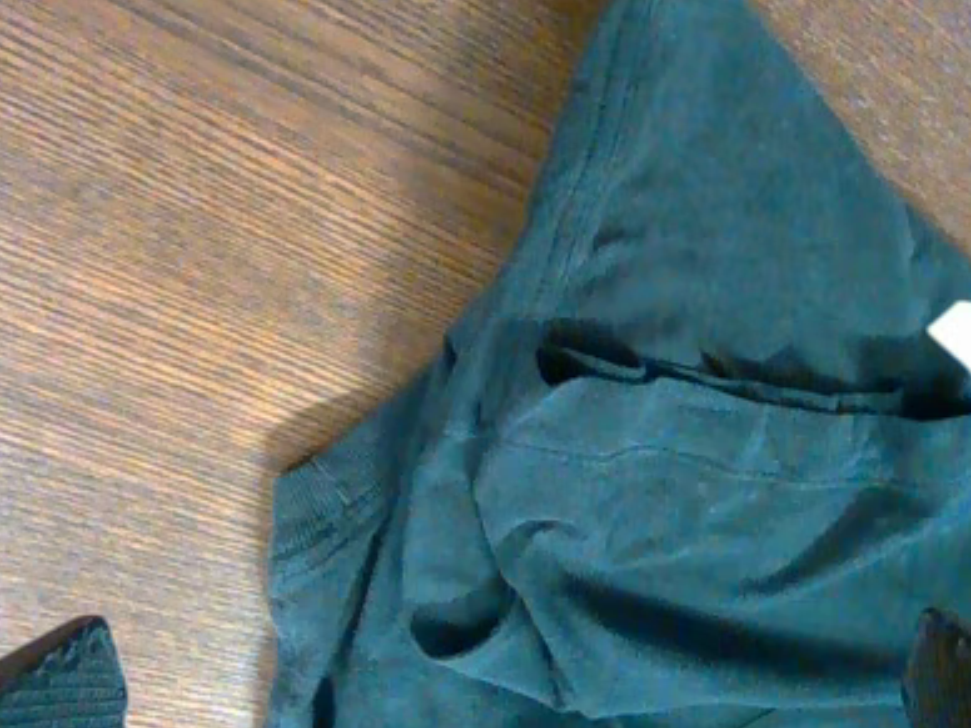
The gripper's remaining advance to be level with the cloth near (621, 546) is 12.0 centimetres.
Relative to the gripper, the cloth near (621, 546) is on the right.
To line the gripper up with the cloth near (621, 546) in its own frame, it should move 3.0 centimetres to the right and 7.9 centimetres down.
